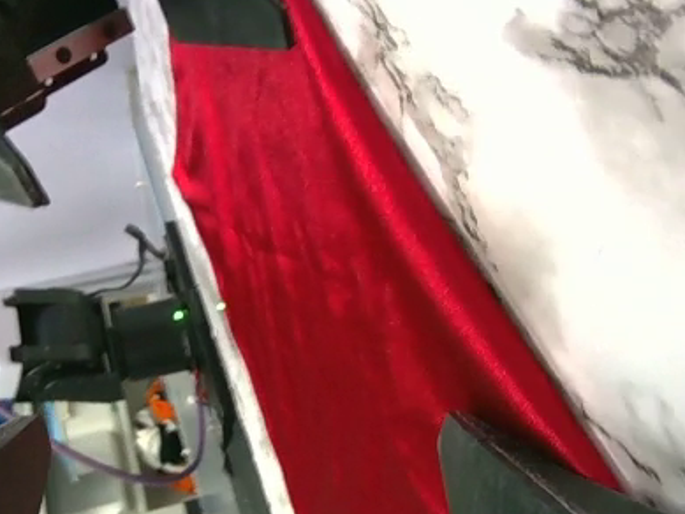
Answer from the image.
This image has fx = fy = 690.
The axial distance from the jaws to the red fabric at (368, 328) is 44 mm.
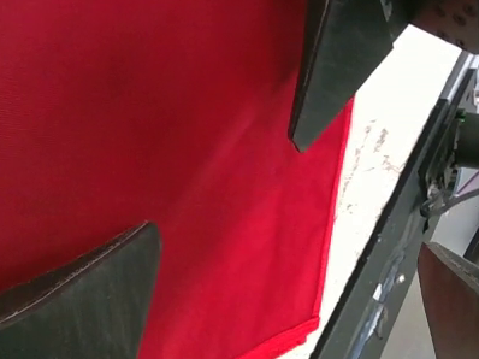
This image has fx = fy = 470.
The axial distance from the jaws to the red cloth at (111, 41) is 48 mm.
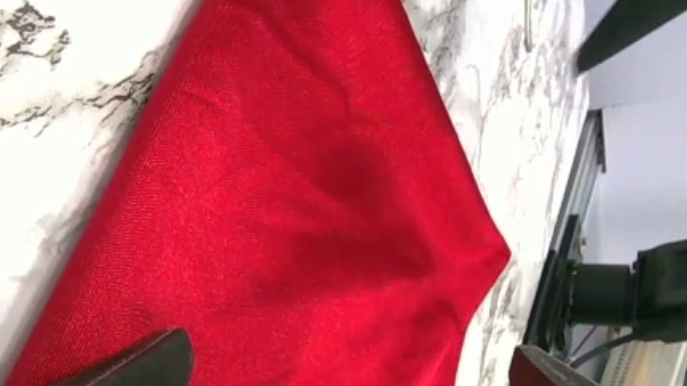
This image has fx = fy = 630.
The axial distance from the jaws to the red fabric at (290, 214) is 59 mm.
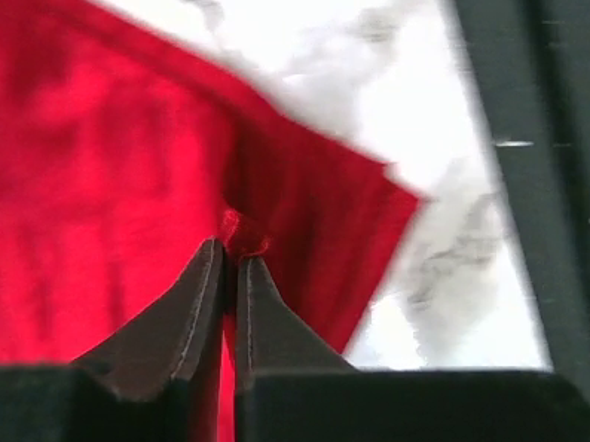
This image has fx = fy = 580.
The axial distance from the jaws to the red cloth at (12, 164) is 56 mm.
